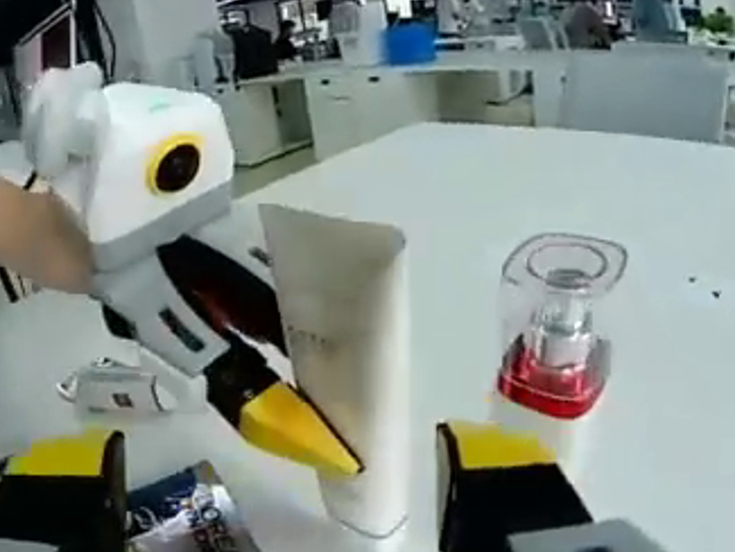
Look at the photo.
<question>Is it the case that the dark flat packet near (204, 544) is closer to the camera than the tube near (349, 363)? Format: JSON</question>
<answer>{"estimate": false}</answer>
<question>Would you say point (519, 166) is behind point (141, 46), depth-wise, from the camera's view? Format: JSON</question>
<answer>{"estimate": false}</answer>
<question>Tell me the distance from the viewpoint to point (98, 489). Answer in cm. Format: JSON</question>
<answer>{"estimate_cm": 7.3}</answer>
